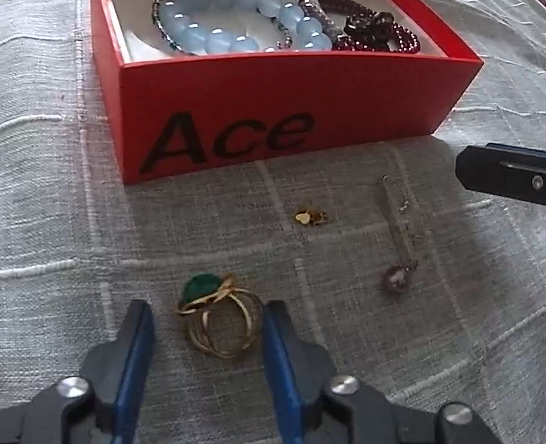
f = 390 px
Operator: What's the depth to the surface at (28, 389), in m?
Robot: about 0.096 m
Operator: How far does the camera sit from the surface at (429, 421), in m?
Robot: about 0.077 m
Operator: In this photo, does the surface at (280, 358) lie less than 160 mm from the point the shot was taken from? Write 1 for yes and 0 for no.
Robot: 1
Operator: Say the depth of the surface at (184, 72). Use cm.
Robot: about 10.7 cm
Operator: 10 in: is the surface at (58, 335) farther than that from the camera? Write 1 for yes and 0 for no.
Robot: 0
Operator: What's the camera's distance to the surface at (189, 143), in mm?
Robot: about 136 mm
